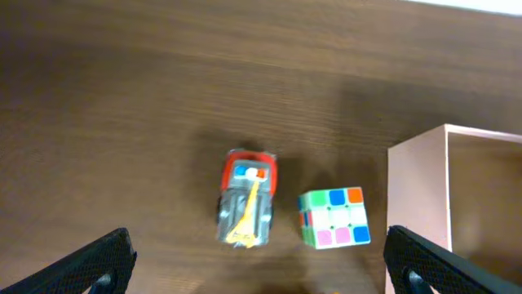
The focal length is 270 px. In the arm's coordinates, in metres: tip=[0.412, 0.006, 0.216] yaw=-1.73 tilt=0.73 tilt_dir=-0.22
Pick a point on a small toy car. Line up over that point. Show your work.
Small toy car: at (247, 198)
Going straight down, the gripper lands at: (250, 230)
Gap right in the picture: about -0.004 m
Gap up in the picture: about 0.029 m
Picture right, in the arm's axes = (cos(yaw), sin(yaw)) = (cos(-1.73), sin(-1.73)) = (-0.159, -0.987)
Picture up, in the arm's axes = (-sin(yaw), cos(yaw)) = (0.987, -0.159)
Move = gap right * picture right + gap up * picture up = -0.004 * (-0.159, -0.987) + 0.029 * (0.987, -0.159) = (0.029, -0.001) m
Goal = tip + move = (0.412, 0.006) + (0.029, -0.001) = (0.441, 0.005) m
Distance to move = sqrt(0.029^2 + (-0.001)^2) = 0.029 m
Already lined up (within 0.02 m)? 0.029 >= 0.02, so no
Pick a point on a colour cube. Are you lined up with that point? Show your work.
Colour cube: at (333, 216)
Going straight down, the gripper lands at: (250, 230)
Gap right in the picture: about 0.084 m
Gap up in the picture: about 0.013 m
Picture right, in the arm's axes = (cos(yaw), sin(yaw)) = (cos(-1.73), sin(-1.73)) = (-0.159, -0.987)
Picture up, in the arm's axes = (-sin(yaw), cos(yaw)) = (0.987, -0.159)
Move = gap right * picture right + gap up * picture up = 0.084 * (-0.159, -0.987) + 0.013 * (0.987, -0.159) = (-0.001, -0.085) m
Goal = tip + move = (0.412, 0.006) + (-0.001, -0.085) = (0.411, -0.079) m
Distance to move = sqrt((-0.001)^2 + (-0.085)^2) = 0.085 m
Lined up (within 0.02 m)? 0.085 >= 0.02, so no
